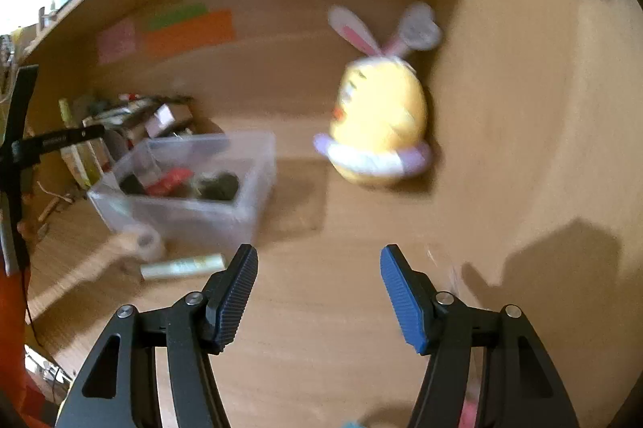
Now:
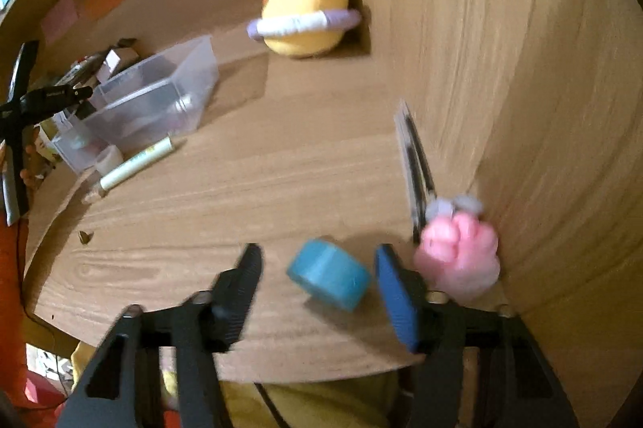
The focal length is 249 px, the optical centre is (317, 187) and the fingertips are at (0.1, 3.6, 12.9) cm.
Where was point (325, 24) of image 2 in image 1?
[399, 171]
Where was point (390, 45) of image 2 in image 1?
[456, 200]
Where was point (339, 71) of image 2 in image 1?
[401, 215]
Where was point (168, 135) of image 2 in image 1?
[220, 250]
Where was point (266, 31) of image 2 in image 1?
[337, 160]
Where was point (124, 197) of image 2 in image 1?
[166, 296]
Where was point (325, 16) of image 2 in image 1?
[399, 160]
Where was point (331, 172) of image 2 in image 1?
[377, 348]
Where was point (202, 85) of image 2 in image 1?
[259, 195]
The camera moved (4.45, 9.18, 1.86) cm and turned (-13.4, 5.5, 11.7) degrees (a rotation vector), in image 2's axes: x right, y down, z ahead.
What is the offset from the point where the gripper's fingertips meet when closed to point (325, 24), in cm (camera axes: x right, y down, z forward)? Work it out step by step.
In image 1: (399, 171)
Lens distortion: too large to triangulate
Estimated depth ≈ 24.1 cm
Right of the camera ≈ 1.0 cm
Down from the camera ≈ -18.8 cm
From the fingertips = (right, down, depth) − fingertips = (1.0, -18.8, 24.1) − (0.1, 3.6, 12.9) = (0.9, -22.4, 11.2) cm
Is that point where the fingertips would close? no
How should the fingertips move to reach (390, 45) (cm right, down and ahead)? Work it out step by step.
In image 1: (456, 200)
Lens distortion: too large to triangulate
Estimated depth ≈ 22.8 cm
Right of the camera ≈ 7.9 cm
Down from the camera ≈ -15.3 cm
From the fingertips = (right, down, depth) − fingertips = (7.9, -15.3, 22.8) − (0.1, 3.6, 12.9) = (7.8, -18.9, 9.9) cm
Is that point where the fingertips would close? no
